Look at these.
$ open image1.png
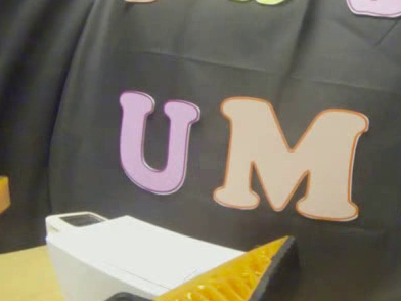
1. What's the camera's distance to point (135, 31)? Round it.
About 100 cm
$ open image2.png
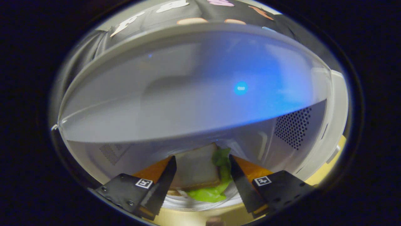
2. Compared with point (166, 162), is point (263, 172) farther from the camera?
No
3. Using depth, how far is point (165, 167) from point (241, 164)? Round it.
About 11 cm
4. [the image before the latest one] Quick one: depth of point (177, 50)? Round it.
About 93 cm
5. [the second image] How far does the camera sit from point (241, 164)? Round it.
About 12 cm
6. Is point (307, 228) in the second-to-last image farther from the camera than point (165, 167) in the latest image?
Yes
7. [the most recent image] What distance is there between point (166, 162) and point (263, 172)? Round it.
About 14 cm
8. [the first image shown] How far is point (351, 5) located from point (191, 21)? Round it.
About 47 cm
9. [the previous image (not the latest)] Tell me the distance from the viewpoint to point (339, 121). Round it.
About 73 cm
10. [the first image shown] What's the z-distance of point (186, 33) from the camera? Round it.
About 92 cm
